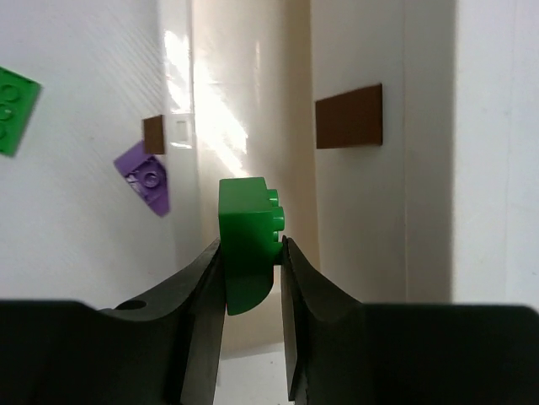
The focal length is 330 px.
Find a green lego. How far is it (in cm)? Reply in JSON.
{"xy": [251, 215], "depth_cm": 12.2}
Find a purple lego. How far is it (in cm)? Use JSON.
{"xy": [145, 173], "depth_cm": 27.8}
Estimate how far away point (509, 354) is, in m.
0.031
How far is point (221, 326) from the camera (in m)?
0.116
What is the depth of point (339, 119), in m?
0.131
